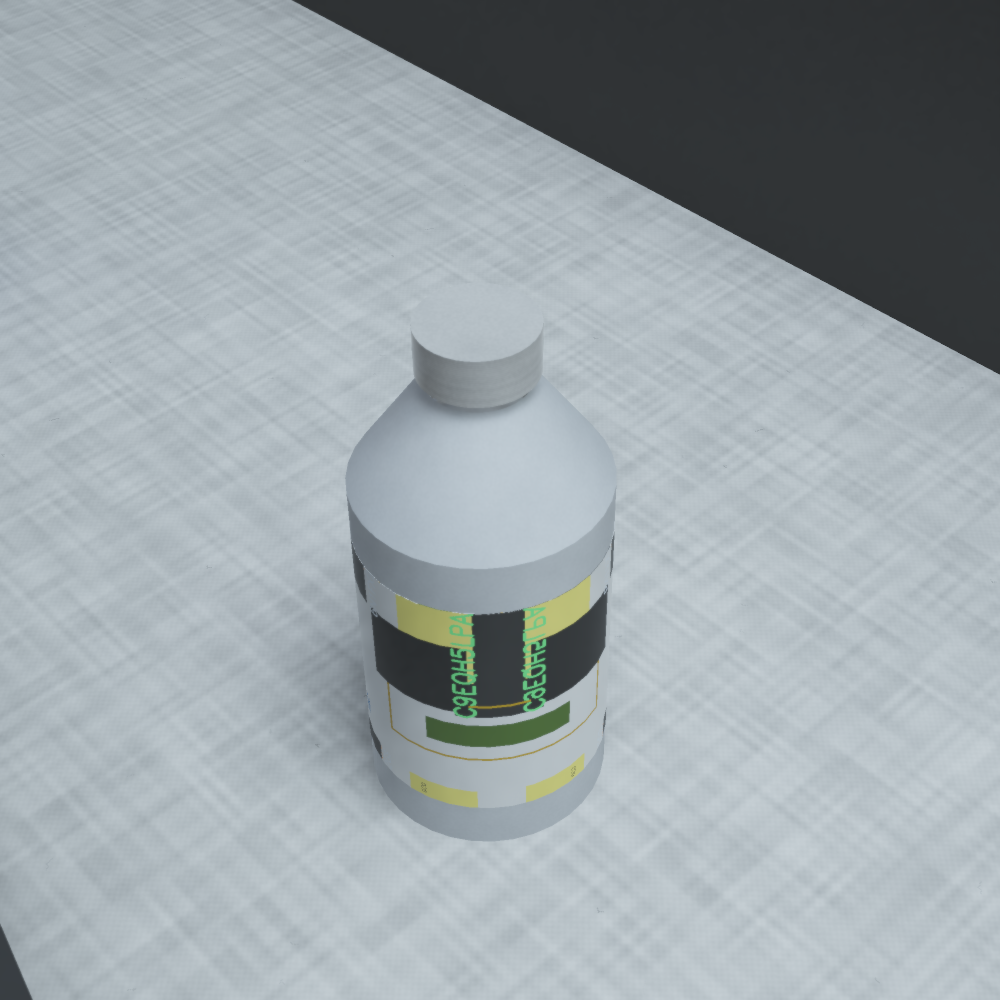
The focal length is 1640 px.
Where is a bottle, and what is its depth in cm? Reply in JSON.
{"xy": [483, 576], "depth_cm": 37.7}
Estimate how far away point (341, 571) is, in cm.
52.4
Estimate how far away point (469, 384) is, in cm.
36.3
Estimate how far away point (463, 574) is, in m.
0.377
